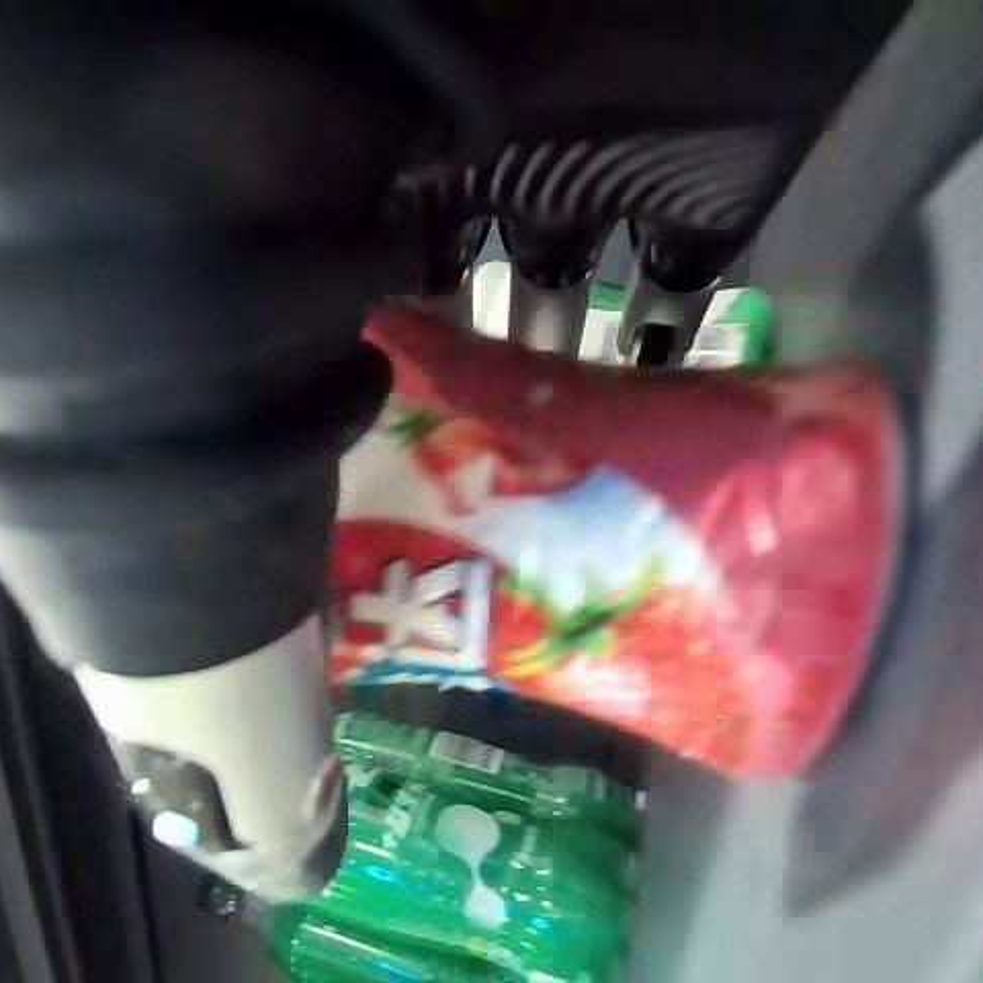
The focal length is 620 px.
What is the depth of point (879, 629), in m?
0.08
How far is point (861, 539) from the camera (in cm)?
7.5
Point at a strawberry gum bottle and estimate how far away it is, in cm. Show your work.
Position in the image: (656, 553)
Endpoints: (594, 715), (634, 375)
Apparent span = sqrt((634 - 594)**2 + (715 - 375)**2) = 342 px
Actual span ~ 4.8 cm
Distance from the camera = focal length * actual span / apparent span = 620 * 4.8 / 342 = 8.7 cm
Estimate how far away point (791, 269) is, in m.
0.13
